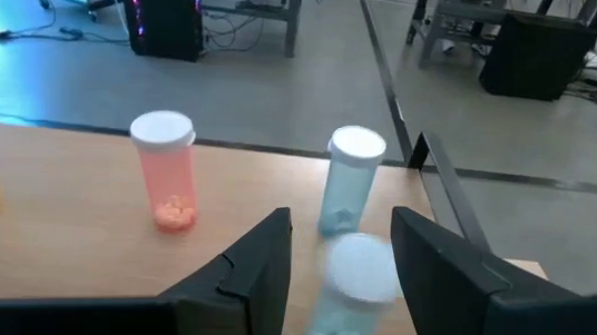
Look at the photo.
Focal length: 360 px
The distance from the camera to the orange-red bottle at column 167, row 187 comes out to 0.18 meters.
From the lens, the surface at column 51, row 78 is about 2.32 meters away.
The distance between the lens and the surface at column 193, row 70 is 2.60 meters.
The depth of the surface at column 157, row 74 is 2.51 meters.
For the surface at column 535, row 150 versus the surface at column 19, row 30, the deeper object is the surface at column 19, row 30.
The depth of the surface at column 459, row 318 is 0.07 meters.
